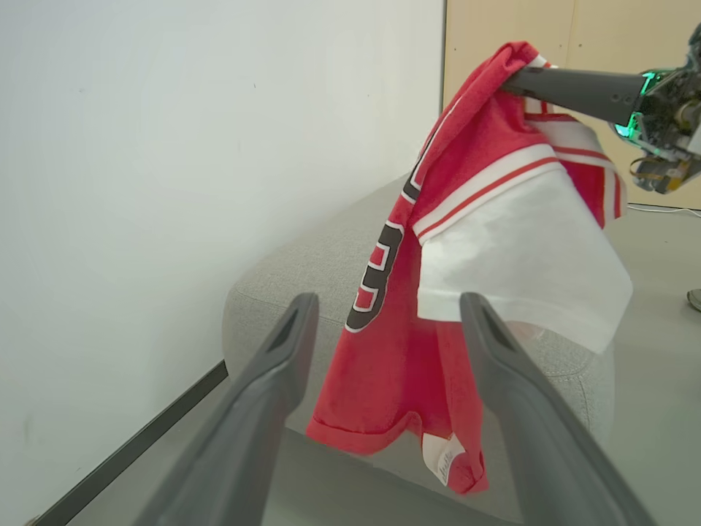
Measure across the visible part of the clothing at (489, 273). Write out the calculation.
True size ~ 13.5 cm
Edge pixels: (385, 225), (613, 331)
Size in the image = sqrt((613 - 385)**2 + (331 - 225)**2) = 251 px
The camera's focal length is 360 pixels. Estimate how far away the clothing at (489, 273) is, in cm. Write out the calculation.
Depth = focal length * true size / size in the image = 360 * 13.5 / 251 = 19.4 cm
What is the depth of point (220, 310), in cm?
74.0
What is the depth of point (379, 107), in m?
1.182
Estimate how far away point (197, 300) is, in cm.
68.6
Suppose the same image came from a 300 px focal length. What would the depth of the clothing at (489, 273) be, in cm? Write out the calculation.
Depth = focal length * true size / size in the image = 300 * 13.5 / 251 = 16.1 cm
